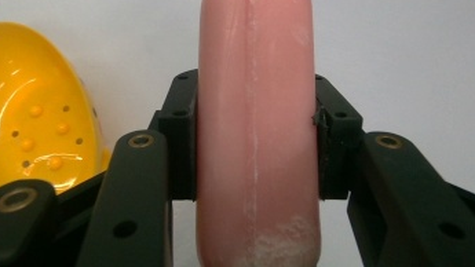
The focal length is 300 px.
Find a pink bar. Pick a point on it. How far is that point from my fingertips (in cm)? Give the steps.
Where the fingertips would meet: at (241, 89), depth ≈ 10.8 cm
Pink bar: at (258, 222), depth ≈ 7.3 cm
Forward = object depth - fingertip depth = 7.3 - 10.8 = -3.5 cm
Right of the fingertips ≈ 0.2 cm
Down from the fingertips ≈ 3.4 cm
Distance = sqrt(forward^2 + right^2 + down^2) = sqrt((-3.5)^2 + 0.2^2 + 3.4^2) = 4.9 cm
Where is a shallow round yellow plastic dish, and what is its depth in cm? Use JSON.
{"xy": [18, 132], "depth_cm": 17.8}
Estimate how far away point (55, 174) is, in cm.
17.4
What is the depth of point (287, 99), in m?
0.078
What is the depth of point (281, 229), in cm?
7.3
